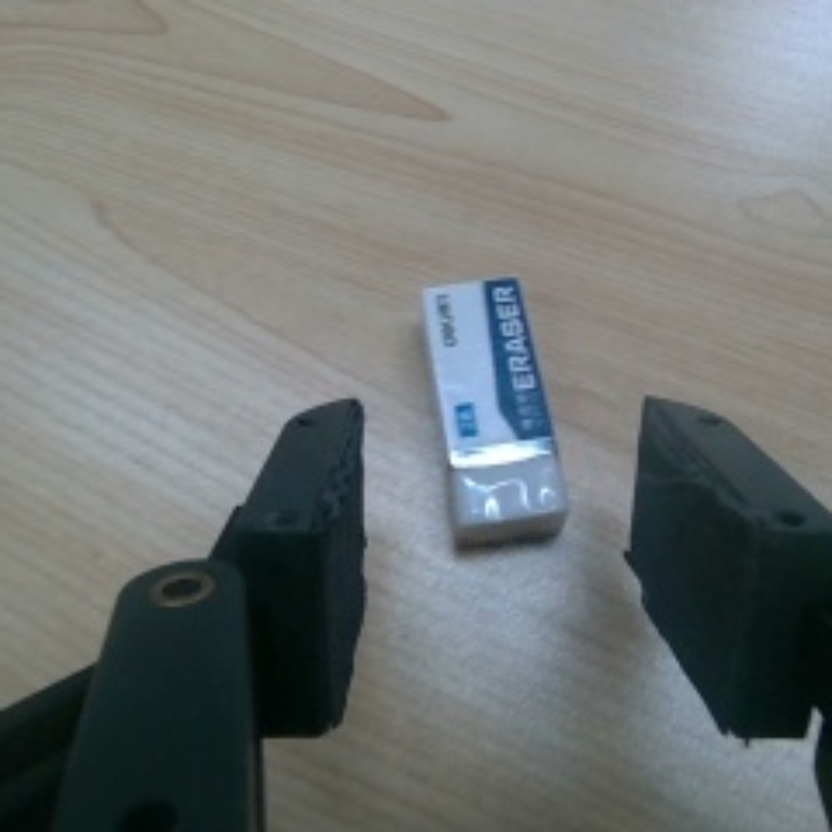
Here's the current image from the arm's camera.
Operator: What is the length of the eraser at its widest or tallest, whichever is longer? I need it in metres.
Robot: Approximately 0.04 metres
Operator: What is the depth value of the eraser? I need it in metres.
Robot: Approximately 0.12 metres
